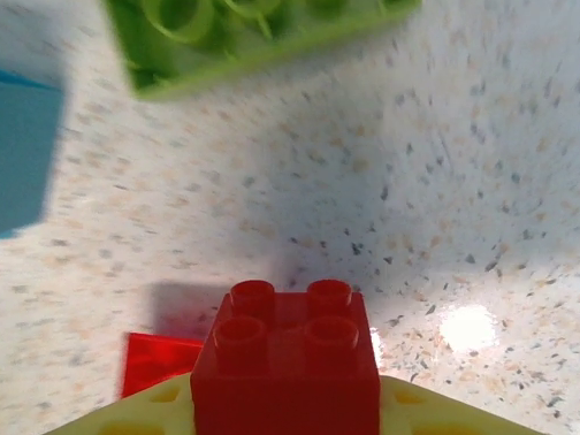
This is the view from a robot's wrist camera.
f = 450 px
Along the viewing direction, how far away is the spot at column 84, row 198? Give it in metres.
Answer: 0.128 metres
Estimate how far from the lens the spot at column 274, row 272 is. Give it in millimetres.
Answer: 127 millimetres
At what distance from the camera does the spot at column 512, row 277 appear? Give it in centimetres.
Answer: 12.2 centimetres
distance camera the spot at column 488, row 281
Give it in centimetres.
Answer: 12.2 centimetres
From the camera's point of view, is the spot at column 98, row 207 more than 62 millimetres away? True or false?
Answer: True
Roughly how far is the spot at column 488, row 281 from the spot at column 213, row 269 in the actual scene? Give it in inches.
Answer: 3.0 inches
